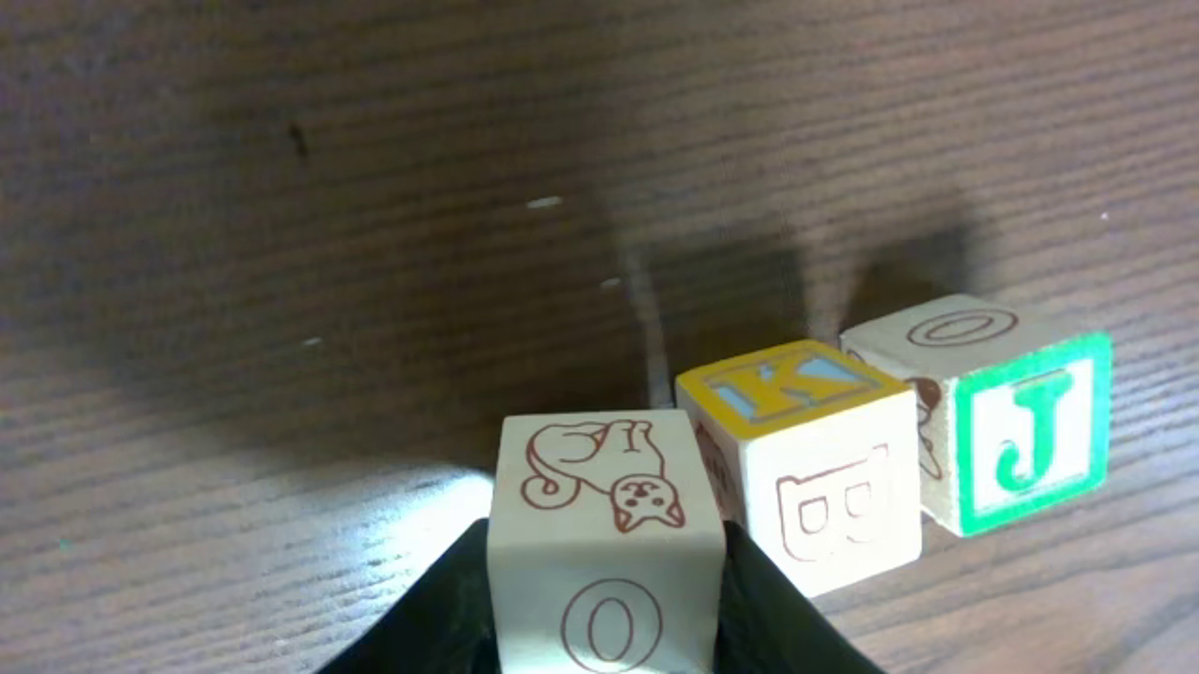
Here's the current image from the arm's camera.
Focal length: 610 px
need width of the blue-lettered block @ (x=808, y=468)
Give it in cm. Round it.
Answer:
approx. 3 cm
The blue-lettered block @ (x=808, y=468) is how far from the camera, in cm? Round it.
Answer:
approx. 9 cm
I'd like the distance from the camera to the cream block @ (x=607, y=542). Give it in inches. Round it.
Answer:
approx. 3 in
